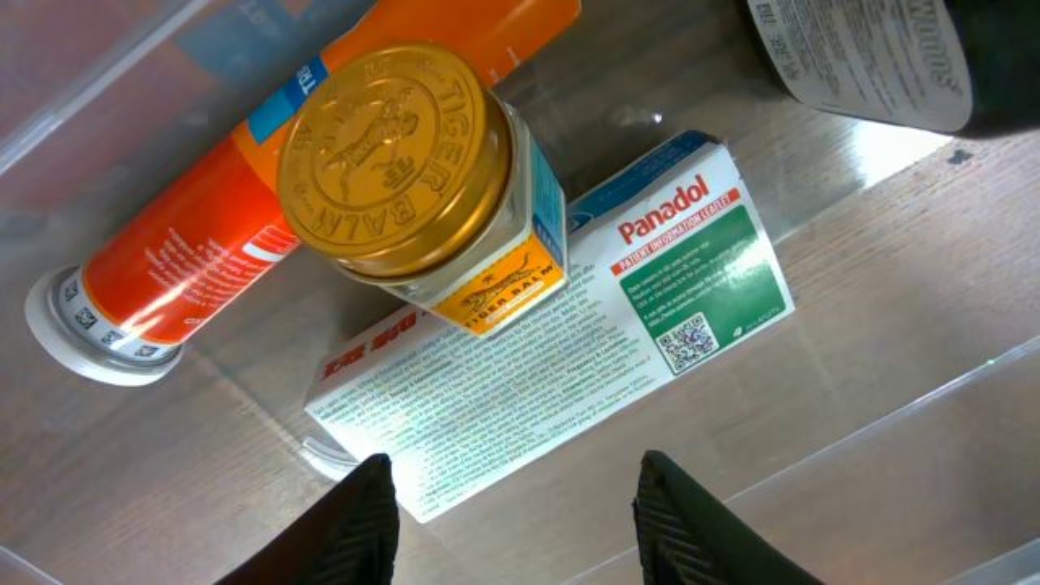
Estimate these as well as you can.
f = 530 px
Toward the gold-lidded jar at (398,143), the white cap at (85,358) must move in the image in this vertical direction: up.
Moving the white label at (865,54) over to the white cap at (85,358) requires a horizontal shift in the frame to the left.
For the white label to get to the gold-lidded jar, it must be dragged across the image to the left.
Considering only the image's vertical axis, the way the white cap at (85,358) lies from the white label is down.
